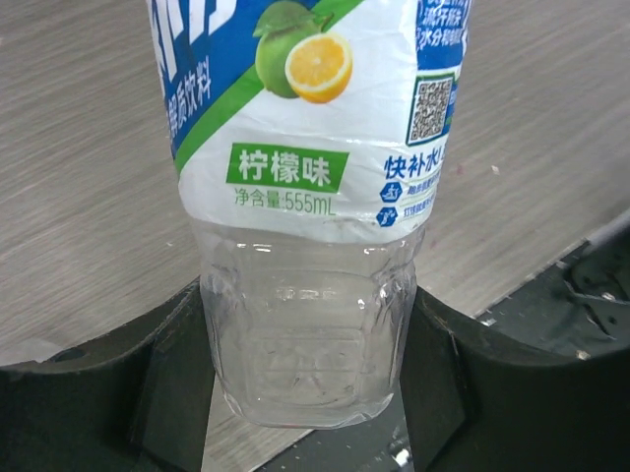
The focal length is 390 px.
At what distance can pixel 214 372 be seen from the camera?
13.1 centimetres

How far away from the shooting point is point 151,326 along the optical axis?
0.09 metres

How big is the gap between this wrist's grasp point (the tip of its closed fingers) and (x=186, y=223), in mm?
178

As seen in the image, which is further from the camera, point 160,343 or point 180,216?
point 180,216

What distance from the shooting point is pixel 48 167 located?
0.937ft

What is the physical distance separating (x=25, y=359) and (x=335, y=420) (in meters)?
0.25

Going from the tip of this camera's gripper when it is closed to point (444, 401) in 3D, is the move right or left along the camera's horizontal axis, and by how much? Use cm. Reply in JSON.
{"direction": "right", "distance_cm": 3.2}

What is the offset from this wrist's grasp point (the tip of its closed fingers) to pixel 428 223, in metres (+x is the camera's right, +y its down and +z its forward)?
(0.099, -0.030, 0.179)

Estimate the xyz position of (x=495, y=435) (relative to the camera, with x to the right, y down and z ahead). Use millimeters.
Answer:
(30, 33, 65)

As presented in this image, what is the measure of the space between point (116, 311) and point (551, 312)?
353 mm

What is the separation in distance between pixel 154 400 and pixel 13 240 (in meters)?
0.27

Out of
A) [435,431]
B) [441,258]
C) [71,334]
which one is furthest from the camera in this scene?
[441,258]

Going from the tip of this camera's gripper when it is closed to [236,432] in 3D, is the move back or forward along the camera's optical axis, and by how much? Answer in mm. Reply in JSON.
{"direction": "forward", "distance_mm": 129}

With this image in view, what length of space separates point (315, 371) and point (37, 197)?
27.5 cm

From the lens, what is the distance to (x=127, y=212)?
29.0cm

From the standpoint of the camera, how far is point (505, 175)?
1.140 feet

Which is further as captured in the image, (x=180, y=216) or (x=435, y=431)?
(x=180, y=216)

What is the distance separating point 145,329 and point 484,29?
1.347ft

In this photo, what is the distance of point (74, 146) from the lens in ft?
0.95

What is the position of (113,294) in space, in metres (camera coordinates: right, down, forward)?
(-0.147, 0.041, 0.279)

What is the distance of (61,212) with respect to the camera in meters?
0.28

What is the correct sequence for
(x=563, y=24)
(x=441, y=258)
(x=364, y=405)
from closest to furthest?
(x=364, y=405), (x=441, y=258), (x=563, y=24)

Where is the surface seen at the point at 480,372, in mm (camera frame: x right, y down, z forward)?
(29, 24, 68)

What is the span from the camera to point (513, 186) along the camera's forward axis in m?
0.35

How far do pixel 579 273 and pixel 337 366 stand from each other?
1.046 ft

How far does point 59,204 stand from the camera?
11.14 inches

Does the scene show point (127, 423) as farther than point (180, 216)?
No
